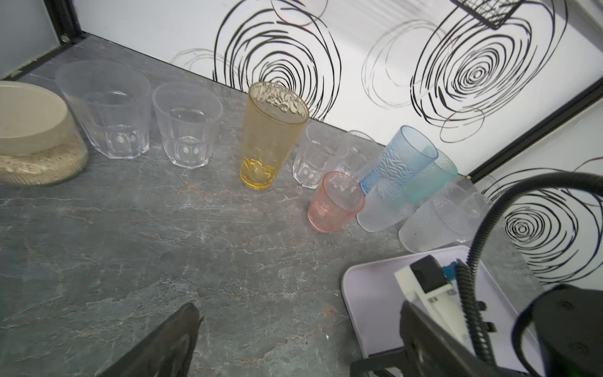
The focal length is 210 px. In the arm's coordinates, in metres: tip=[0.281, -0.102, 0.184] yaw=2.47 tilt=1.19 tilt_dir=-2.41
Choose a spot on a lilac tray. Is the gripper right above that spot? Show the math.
Lilac tray: at (373, 296)
Where the gripper would land: (230, 352)
Error right in the picture: about 0.202 m
Error up in the picture: about 0.069 m
Picture right, in the arm's axes = (cos(yaw), sin(yaw)) = (cos(2.47), sin(2.47)) = (-0.783, 0.622)
Picture up, in the arm's axes = (-sin(yaw), cos(yaw)) = (-0.622, -0.783)
Move = error right * picture right + error up * picture up = 0.202 * (-0.783, 0.622) + 0.069 * (-0.622, -0.783) = (-0.201, 0.072) m
Goal = tip + move = (0.281, -0.102) + (-0.201, 0.072) = (0.080, -0.030) m
Distance to move = sqrt((-0.201)^2 + 0.072^2) = 0.214 m
Lined up (within 0.02 m)? 0.214 >= 0.02, so no
